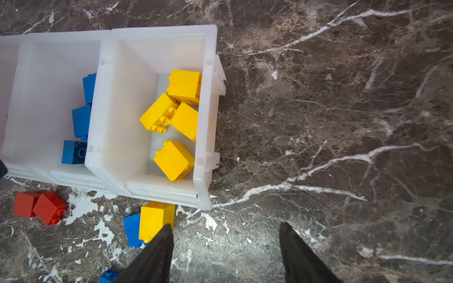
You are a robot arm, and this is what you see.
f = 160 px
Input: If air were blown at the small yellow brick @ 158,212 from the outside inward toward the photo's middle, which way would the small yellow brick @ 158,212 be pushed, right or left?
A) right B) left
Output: A
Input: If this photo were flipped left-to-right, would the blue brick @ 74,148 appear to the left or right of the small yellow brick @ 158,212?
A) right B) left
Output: A
